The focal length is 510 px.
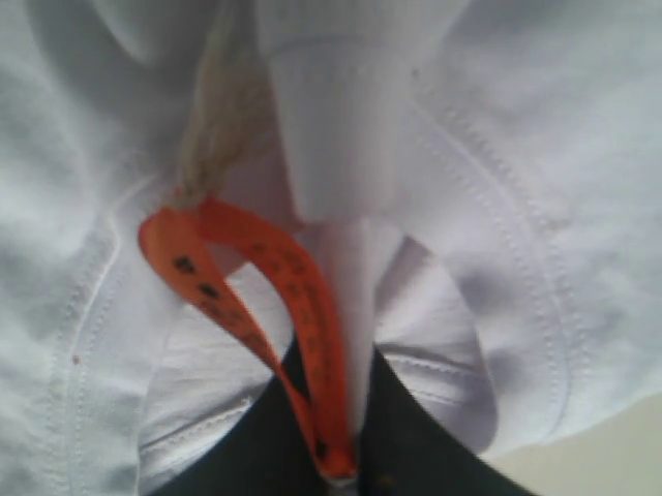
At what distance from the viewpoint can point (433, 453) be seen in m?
0.07

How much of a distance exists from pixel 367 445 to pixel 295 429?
1.1 cm

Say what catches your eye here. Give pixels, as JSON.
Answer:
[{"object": "orange tag", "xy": [300, 299]}]

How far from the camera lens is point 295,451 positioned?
7.1cm

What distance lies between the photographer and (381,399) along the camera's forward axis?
0.09 metres

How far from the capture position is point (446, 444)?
73 millimetres

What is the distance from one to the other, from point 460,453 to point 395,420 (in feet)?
0.04

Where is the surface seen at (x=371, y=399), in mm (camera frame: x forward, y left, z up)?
(86, -7, -29)

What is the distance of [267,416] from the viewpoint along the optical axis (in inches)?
3.17

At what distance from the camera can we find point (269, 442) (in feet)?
0.24

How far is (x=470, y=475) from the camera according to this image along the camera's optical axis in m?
0.07

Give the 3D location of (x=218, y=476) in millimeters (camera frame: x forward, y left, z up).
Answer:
(64, 14, -31)

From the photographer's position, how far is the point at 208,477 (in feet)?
0.21
